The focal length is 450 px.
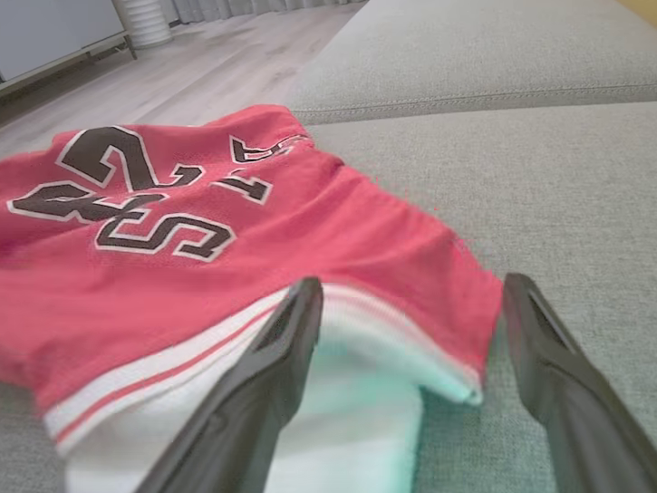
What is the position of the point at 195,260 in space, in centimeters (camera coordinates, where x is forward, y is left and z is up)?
(22.4, 6.1, -0.7)

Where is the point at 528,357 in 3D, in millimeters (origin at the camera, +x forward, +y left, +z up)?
(80, -38, -21)

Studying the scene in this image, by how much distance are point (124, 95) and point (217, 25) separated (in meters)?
1.565

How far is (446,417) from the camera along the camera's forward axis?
145 mm

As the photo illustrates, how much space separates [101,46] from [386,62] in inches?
103.93

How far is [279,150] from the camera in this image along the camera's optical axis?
297 mm

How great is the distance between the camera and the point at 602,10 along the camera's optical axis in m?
0.622

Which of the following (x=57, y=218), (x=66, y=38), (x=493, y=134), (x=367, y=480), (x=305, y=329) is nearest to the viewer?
(x=305, y=329)

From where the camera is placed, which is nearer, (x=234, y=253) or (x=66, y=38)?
(x=234, y=253)

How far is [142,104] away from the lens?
2.054 m

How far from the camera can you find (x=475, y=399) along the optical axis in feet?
0.460

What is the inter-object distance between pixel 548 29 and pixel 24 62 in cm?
244.2

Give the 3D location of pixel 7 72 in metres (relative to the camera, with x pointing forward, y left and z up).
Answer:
(2.194, 1.401, 0.765)

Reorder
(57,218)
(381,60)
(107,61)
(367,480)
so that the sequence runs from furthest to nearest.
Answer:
(107,61), (381,60), (57,218), (367,480)

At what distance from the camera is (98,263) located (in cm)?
24.1

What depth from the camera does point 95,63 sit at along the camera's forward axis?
3.026 m

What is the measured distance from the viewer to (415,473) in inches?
5.26

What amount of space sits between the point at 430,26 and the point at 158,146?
20.12 inches

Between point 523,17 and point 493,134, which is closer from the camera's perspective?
point 493,134

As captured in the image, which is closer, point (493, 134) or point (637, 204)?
point (637, 204)

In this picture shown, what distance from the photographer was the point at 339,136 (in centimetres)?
35.0

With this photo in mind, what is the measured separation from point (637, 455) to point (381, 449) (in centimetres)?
8.9

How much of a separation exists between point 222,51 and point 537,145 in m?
2.722
